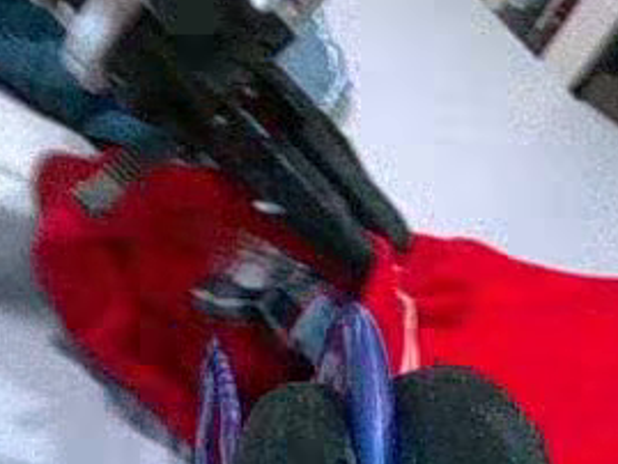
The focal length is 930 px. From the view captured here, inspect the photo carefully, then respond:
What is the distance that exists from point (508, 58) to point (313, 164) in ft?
2.261

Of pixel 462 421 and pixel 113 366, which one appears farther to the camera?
pixel 113 366

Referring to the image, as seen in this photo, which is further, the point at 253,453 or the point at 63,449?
the point at 63,449

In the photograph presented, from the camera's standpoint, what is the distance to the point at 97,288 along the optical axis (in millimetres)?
372

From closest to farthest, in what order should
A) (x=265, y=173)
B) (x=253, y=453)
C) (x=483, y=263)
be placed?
(x=253, y=453)
(x=265, y=173)
(x=483, y=263)

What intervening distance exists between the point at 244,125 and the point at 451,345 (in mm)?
219

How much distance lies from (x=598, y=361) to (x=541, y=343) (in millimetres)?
38

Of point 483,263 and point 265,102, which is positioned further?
point 483,263

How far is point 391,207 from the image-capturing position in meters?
0.332

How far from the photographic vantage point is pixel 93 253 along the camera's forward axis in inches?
15.20

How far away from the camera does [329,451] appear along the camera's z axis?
7.3 cm

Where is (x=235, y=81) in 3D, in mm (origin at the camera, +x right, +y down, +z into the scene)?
(-22, -45, 283)

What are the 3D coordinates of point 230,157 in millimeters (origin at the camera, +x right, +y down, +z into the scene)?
(-26, -24, 304)

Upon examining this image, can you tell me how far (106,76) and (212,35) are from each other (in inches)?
1.80

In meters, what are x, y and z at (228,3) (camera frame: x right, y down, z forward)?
(-0.022, -0.062, 0.260)

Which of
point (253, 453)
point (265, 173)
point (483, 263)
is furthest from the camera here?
point (483, 263)

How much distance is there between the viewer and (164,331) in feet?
1.199

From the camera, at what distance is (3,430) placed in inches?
12.22

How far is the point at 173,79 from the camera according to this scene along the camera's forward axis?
0.928 feet

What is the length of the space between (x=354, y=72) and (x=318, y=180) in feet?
1.452

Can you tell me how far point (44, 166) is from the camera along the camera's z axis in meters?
0.430

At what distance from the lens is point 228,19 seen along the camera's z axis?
26.3 centimetres

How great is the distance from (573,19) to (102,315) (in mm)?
1226
